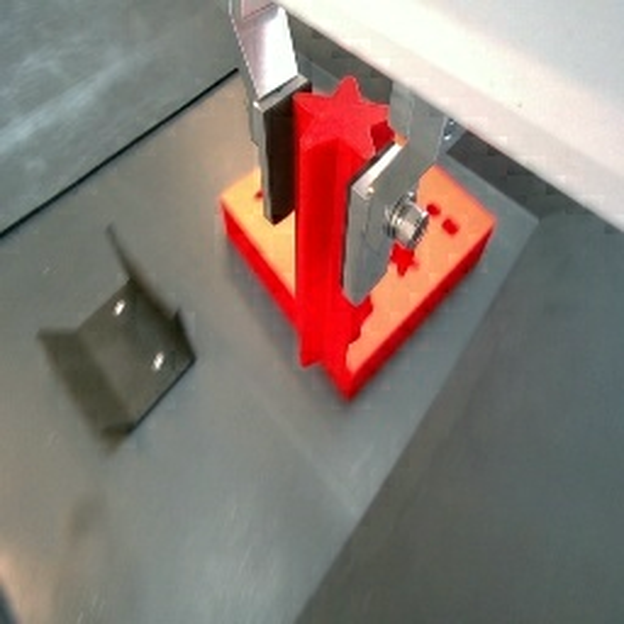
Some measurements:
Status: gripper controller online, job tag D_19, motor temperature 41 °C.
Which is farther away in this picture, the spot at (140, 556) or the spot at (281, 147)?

the spot at (140, 556)

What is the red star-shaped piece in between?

It is between the two metal fingers of the gripper.

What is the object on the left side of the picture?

It is a dark, bent metal bracket with two shiny spots that look like screws or holes.

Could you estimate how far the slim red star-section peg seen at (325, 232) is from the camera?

approx. 5.6 in

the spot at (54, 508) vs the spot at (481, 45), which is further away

the spot at (54, 508)

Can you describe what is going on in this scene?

A two-fingered metal gripper is holding a red star-shaped peg upright by a red-orange block with cut-outs in its top. The block rests on a grey surface, and a dark bent metal bracket sits off to one side.

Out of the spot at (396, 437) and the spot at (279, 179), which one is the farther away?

the spot at (396, 437)

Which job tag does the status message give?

The job tag is D_19.

